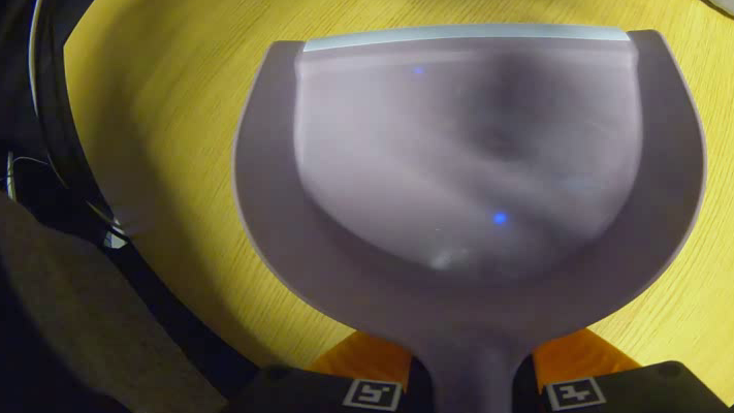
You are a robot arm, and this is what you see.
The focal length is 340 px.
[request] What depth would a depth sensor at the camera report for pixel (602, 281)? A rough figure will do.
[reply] 11 cm.
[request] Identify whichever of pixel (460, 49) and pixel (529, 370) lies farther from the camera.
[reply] Pixel (460, 49).
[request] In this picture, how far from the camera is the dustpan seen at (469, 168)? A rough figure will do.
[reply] 15 cm.
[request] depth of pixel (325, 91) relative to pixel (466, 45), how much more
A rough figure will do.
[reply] 3 cm.
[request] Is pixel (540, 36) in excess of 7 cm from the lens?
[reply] Yep.
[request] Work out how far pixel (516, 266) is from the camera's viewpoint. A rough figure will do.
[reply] 14 cm.
